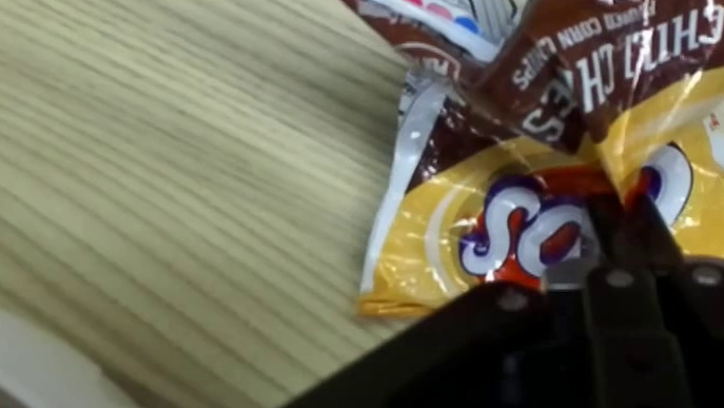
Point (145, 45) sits 21 centimetres from the camera.
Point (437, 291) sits 18 centimetres from the camera.
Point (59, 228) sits 22 centimetres from the camera.
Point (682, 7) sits 13 centimetres from the camera.
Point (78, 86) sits 21 centimetres from the camera.
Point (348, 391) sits 10 centimetres from the camera.
